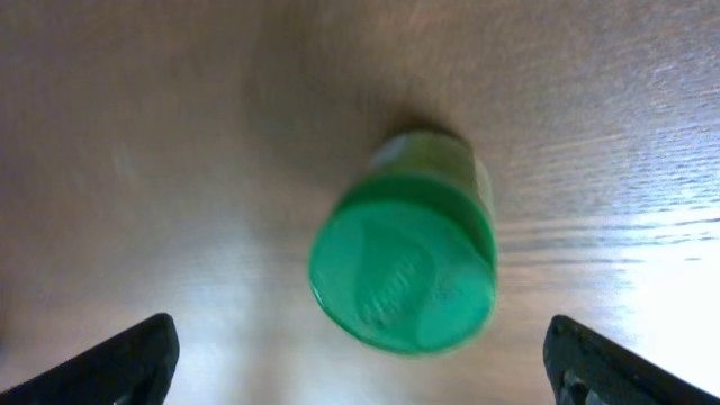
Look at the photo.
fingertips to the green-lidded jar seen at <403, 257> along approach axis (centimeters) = 3
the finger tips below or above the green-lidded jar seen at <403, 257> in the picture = below
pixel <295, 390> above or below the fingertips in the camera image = below
